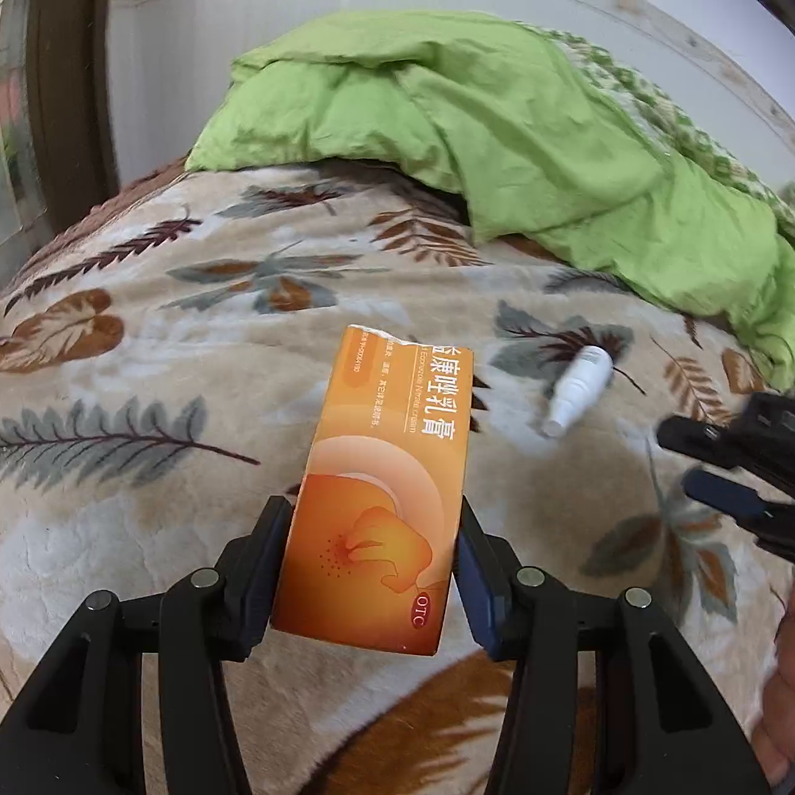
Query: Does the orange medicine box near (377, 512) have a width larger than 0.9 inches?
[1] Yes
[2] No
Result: 1
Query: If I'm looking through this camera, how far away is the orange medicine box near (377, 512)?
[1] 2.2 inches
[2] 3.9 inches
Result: 2
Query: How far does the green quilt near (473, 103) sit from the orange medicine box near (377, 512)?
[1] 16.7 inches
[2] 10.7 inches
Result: 1
